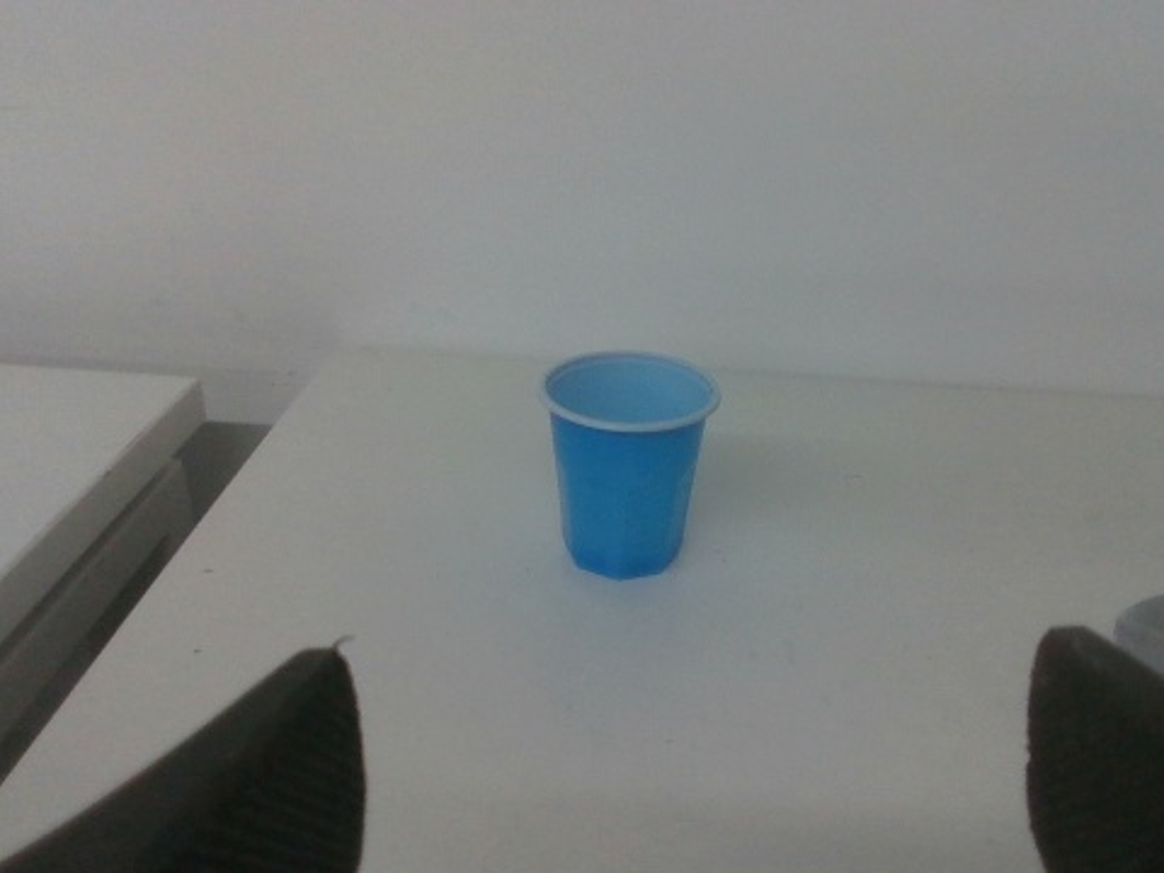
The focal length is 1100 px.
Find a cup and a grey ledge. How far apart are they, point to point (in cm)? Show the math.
Cup: at (629, 461), depth ≈ 42.0 cm
Grey ledge: at (6, 520), depth ≈ 47.6 cm
Difference in the image plane ≈ 27.1 cm
Depth difference = 47.6 - 42.0 = 5.6 cm
Distance = sqrt(difference in the image plane^2 + depth difference^2) = sqrt(27.1^2 + 5.6^2) = 27.7 cm
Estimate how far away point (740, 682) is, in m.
0.40
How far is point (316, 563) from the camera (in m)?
0.46
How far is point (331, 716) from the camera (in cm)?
10.9
